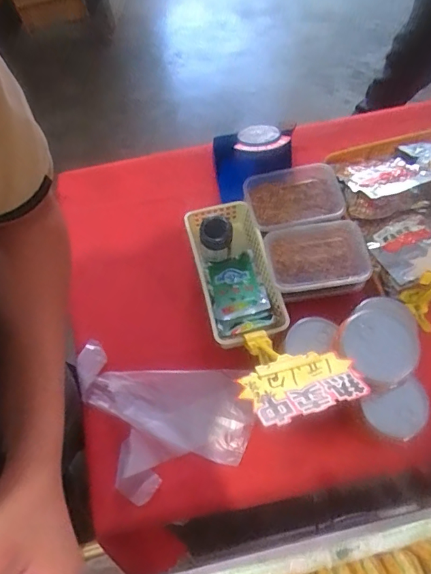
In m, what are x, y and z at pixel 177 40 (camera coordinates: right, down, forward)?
(-0.201, -1.294, 2.376)

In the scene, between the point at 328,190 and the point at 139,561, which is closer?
the point at 139,561

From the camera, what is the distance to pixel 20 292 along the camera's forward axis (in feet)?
1.385

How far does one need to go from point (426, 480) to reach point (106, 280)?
36.01 inches

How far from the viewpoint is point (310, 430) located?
0.717 metres

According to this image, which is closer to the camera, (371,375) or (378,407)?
(371,375)

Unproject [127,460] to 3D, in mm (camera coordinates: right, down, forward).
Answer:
(-144, 283, 736)

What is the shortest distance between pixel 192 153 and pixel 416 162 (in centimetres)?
45.5

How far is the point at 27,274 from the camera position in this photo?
1.403 ft

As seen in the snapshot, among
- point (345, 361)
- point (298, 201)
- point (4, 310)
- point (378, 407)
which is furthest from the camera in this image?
point (298, 201)

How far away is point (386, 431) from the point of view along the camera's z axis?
0.660 meters

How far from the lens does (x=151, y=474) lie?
2.378ft

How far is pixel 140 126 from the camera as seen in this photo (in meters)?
2.078

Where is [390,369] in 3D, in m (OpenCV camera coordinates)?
(0.229, 0.108, 0.593)

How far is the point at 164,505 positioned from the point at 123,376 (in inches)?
8.71

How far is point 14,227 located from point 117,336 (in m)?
0.413

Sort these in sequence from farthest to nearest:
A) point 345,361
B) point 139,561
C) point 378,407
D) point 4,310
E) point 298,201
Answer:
point 298,201 → point 139,561 → point 378,407 → point 345,361 → point 4,310

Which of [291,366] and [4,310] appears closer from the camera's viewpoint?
[4,310]

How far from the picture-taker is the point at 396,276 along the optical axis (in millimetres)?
779

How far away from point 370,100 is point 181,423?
5.238ft

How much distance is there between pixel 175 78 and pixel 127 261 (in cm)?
160.8

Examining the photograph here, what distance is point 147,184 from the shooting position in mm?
966

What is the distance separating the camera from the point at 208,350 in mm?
813
